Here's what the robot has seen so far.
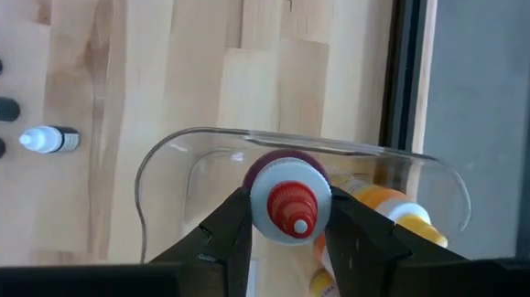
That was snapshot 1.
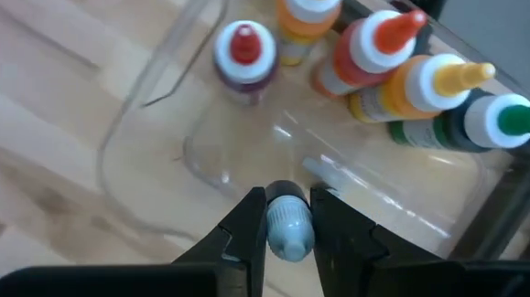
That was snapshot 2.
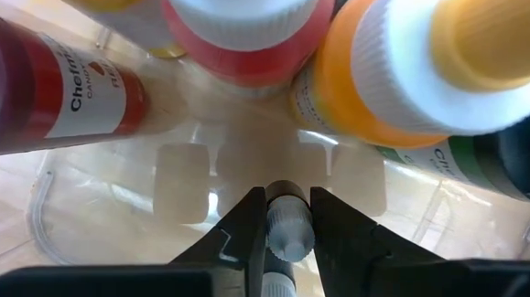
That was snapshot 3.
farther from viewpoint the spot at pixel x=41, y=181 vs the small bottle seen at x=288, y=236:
The spot at pixel x=41, y=181
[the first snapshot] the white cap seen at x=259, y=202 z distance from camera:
0.10 m
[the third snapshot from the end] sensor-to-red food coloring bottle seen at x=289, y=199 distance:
0.09 m
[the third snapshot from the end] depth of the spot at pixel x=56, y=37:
0.22 m
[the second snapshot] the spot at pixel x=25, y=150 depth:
0.23 m
